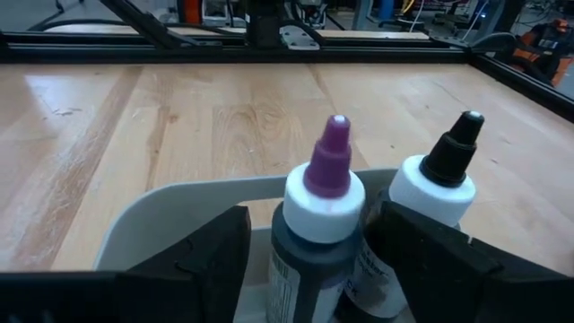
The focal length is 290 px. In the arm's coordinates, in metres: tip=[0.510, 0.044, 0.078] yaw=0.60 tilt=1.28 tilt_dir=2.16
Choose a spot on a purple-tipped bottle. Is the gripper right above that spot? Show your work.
Purple-tipped bottle: pixel (319, 228)
Where the gripper would land: (316, 213)
Error right in the picture ~ -0.002 m
Error up in the picture ~ -0.017 m
Picture right, in the arm's axes = (cos(yaw), sin(yaw)) = (cos(0.60), sin(0.60)) = (0.825, 0.565)
Picture up, in the arm's axes = (-sin(yaw), cos(yaw)) = (-0.565, 0.825)
Move = error right * picture right + error up * picture up = -0.002 * (0.825, 0.565) + (-0.017) * (-0.565, 0.825) = (0.008, -0.015) m
New position = tip + move = (0.510, 0.044) + (0.008, -0.015) = (0.518, 0.029) m
Distance to move = sqrt(0.008**2 + (-0.015)**2) = 0.017 m
Lined up (within 0.02 m)? 0.017 < 0.02, so yes
